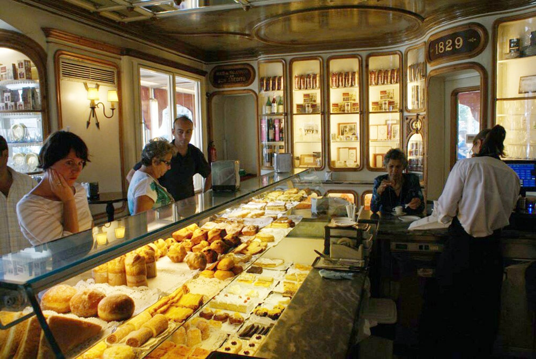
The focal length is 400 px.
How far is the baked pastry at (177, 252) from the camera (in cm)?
182.6
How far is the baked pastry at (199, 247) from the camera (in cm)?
195.2
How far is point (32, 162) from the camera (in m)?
4.172
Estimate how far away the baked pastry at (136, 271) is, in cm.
147.6
